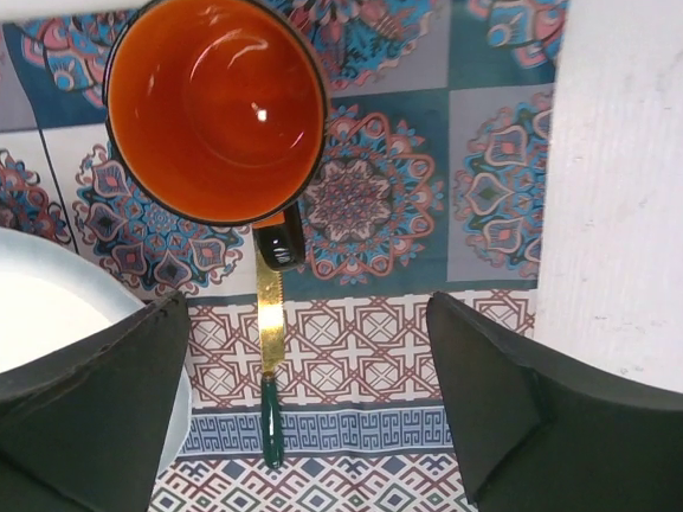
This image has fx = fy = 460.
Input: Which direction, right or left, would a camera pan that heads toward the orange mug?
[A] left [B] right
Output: A
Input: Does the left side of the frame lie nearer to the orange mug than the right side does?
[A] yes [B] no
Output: A
